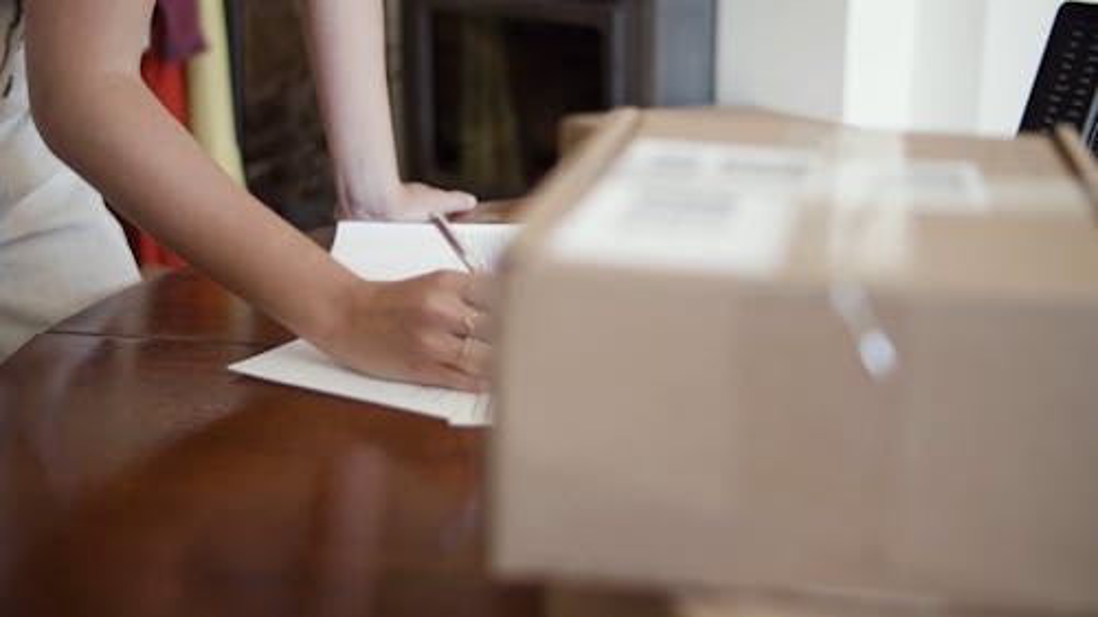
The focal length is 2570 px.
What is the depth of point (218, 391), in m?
2.101
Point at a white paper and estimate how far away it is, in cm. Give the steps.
Pixel: (389, 266)
Opposite edges: (326, 391), (464, 225)
Size in pixels = sqrt((464 - 326)^2 + (391 - 225)^2) = 216 px
Physical size ≈ 19.6 cm
Depth = focal length * physical size / size in pixels = 2570 * 19.6 / 216 = 233.2 cm
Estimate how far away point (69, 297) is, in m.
2.570
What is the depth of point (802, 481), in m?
1.438
